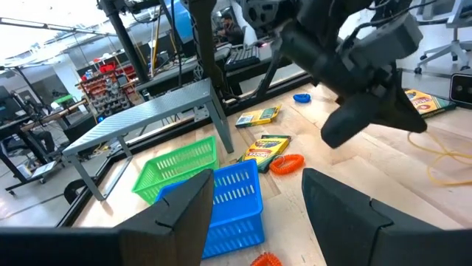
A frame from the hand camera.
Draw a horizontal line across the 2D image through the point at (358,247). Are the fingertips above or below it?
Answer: above
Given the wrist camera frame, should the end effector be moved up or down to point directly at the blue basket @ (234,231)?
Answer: down
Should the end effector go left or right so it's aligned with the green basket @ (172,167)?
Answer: left
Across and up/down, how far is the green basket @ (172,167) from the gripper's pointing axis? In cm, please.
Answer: 14.5 cm left; 17.3 cm down
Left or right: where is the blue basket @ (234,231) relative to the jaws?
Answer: left
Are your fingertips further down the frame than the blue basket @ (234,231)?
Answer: no
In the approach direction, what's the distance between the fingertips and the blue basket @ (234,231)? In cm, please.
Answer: approx. 11.6 cm
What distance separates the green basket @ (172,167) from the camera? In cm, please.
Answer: approx. 49.0 cm
